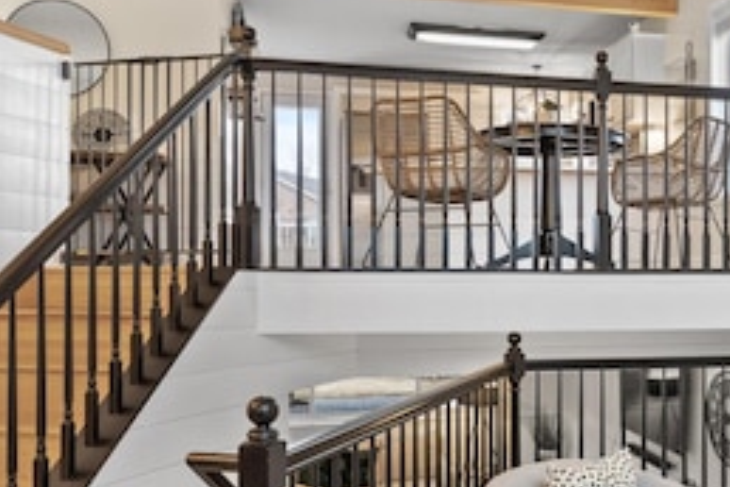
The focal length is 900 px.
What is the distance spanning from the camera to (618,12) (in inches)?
303

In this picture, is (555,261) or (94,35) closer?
(555,261)

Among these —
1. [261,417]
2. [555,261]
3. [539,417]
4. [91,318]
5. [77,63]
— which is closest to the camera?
[261,417]

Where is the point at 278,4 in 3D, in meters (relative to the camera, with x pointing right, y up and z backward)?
(-0.71, 2.16, -8.63)

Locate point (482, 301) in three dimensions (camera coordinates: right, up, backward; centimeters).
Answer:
(58, -28, -434)

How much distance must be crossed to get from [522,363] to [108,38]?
4.67m

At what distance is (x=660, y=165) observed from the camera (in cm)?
511

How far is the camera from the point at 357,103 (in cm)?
878

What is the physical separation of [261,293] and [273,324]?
153 mm

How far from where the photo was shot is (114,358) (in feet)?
10.9

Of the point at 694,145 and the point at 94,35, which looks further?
the point at 94,35

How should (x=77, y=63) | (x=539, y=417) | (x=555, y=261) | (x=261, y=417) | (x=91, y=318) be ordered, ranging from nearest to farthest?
(x=261, y=417), (x=91, y=318), (x=555, y=261), (x=539, y=417), (x=77, y=63)

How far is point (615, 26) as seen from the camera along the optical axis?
8759 mm

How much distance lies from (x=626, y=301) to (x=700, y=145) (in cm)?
106

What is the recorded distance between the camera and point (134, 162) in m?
3.25

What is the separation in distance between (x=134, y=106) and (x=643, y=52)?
14.1 ft

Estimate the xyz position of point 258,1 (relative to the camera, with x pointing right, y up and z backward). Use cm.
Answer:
(-87, 215, -855)

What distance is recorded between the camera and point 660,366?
4823mm

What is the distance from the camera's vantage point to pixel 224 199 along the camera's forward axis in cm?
420

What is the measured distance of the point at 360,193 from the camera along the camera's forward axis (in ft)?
24.9

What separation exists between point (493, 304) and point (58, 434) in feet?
6.36

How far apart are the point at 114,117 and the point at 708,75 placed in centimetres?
463
